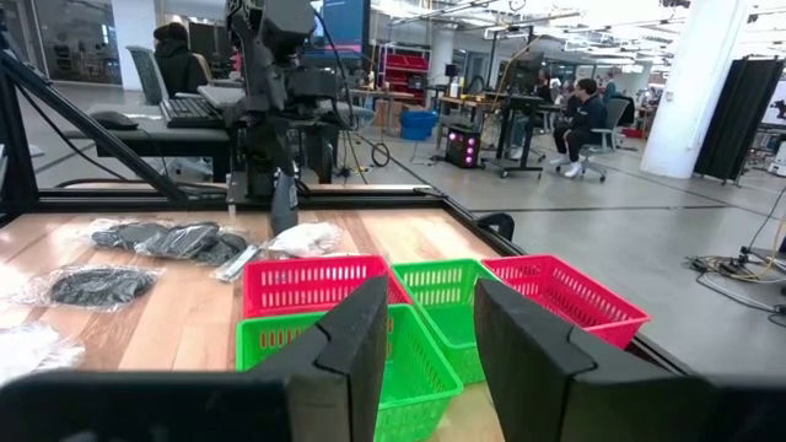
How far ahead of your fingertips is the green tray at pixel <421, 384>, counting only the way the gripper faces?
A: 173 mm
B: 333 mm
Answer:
A
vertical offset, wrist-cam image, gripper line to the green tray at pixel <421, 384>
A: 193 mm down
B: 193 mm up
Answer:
A
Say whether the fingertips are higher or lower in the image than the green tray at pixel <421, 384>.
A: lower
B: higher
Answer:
B
